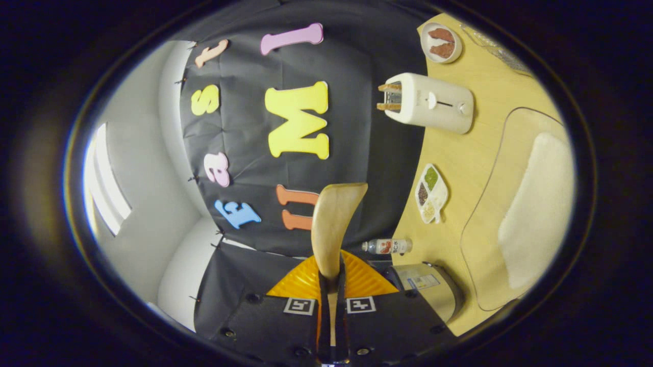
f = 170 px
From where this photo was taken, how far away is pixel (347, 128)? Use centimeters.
61.5
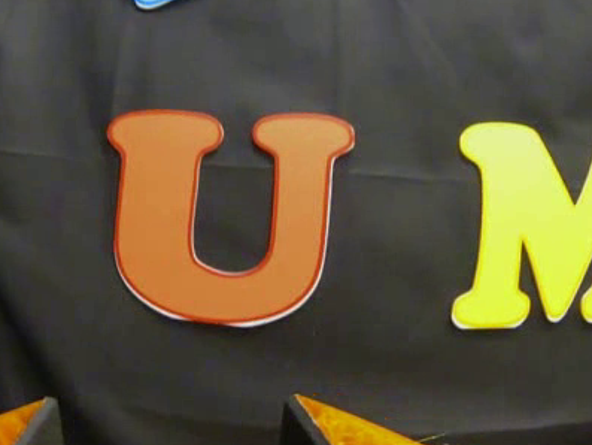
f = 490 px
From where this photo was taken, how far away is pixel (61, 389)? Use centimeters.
58.0
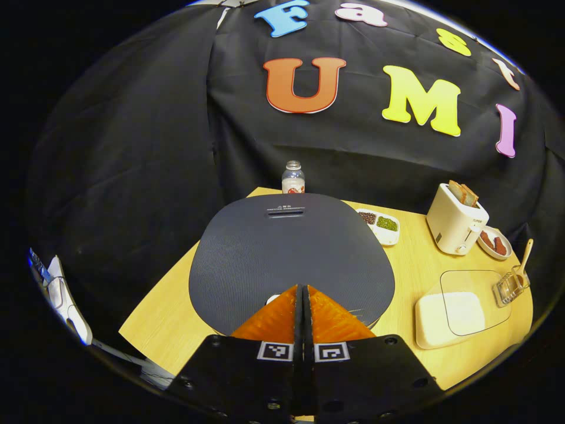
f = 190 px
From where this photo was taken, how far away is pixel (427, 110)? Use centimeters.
44.5
